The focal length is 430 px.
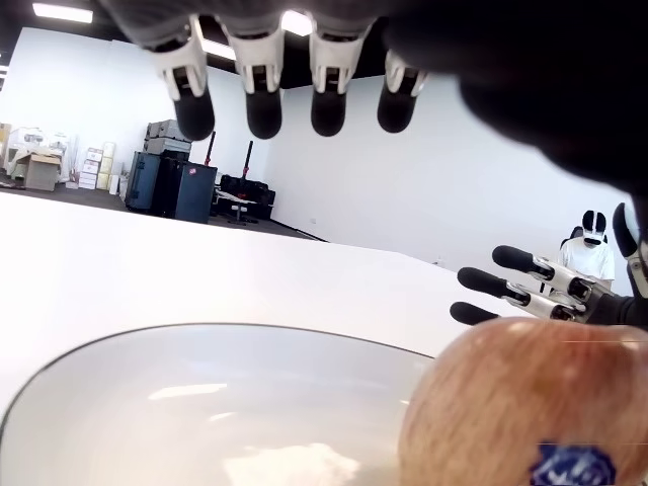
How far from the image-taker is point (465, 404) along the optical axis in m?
0.092

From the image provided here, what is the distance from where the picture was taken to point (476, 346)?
0.104m

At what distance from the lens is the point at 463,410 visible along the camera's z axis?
3.61 inches

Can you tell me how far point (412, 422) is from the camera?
0.107m

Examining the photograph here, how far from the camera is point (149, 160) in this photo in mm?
4765

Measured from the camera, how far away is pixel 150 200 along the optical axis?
489.8cm

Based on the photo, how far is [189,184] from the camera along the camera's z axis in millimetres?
4356
